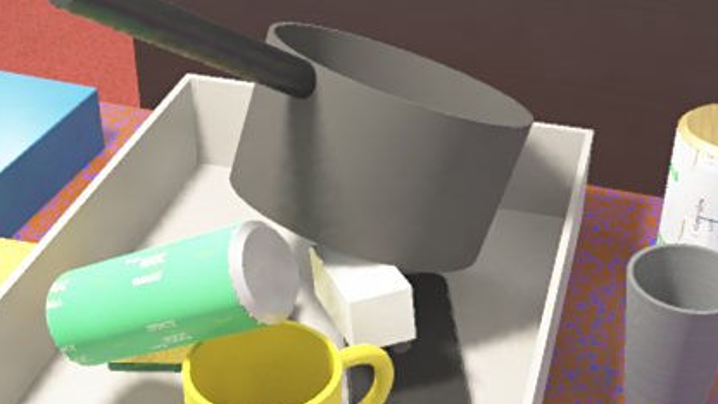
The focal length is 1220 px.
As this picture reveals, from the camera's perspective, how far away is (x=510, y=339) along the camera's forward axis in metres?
0.762

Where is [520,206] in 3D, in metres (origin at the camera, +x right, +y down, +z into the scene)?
(0.119, 0.003, 0.889)

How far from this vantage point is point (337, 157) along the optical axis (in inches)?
26.87

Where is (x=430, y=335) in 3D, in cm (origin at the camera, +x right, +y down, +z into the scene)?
(4.5, 8.3, 75.2)

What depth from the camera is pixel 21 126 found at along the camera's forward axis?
88.6 cm

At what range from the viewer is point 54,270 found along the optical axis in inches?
28.92

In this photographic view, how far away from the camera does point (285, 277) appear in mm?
611

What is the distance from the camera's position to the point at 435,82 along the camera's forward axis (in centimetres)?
82.7

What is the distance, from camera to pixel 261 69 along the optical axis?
2.124 feet

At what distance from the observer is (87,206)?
2.515 ft

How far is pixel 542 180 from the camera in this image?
0.873 meters
